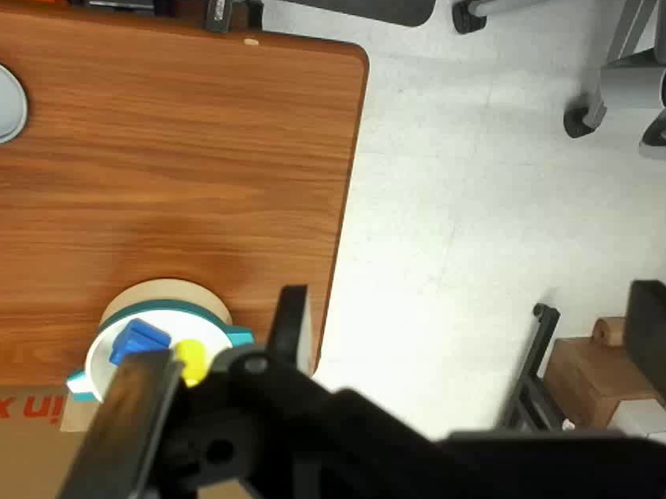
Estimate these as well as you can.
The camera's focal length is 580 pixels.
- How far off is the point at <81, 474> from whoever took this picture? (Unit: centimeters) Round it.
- Around 9 cm.
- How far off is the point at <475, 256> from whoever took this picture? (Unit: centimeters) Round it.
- Around 138 cm.
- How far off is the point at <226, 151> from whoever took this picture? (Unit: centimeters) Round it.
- Around 47 cm.
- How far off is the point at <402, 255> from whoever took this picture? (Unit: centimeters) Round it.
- Around 134 cm.
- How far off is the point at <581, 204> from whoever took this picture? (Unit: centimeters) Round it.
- Around 135 cm.
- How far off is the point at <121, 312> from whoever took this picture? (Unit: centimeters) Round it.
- Around 48 cm.
